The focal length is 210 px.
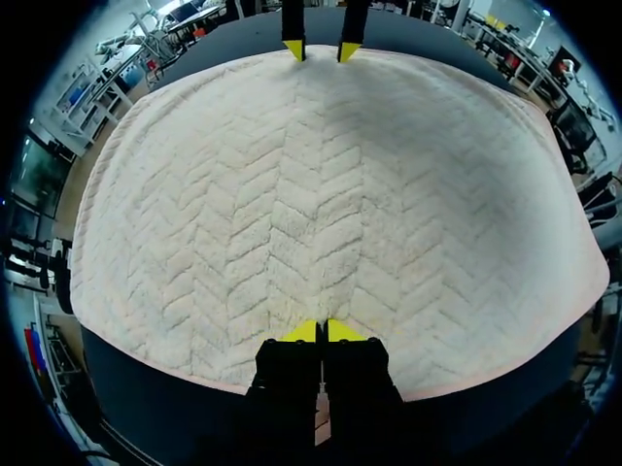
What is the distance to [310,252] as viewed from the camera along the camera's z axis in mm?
111

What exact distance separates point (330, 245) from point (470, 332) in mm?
107

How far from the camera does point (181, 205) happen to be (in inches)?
4.80

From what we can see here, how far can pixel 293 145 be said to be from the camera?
0.128m

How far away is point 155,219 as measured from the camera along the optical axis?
0.120 metres

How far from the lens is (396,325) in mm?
100

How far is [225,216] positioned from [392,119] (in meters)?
0.138

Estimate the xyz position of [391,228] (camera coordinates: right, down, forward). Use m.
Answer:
(0.041, -0.007, 0.113)

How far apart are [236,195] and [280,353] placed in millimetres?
96

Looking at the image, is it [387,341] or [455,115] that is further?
[455,115]

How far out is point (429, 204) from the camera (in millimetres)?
115

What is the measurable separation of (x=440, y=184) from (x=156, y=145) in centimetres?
24.8

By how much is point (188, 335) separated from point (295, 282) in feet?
0.262

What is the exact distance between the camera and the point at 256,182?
0.123 metres

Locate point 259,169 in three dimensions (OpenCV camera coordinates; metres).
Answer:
(-0.039, -0.046, 0.125)

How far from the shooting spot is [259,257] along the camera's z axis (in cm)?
11.2

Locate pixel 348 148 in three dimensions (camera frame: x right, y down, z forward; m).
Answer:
(0.019, -0.061, 0.126)

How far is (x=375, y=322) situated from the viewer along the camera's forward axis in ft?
0.332

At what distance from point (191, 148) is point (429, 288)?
19.9 centimetres

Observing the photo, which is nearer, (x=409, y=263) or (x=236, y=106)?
(x=409, y=263)

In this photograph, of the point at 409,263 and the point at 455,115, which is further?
the point at 455,115
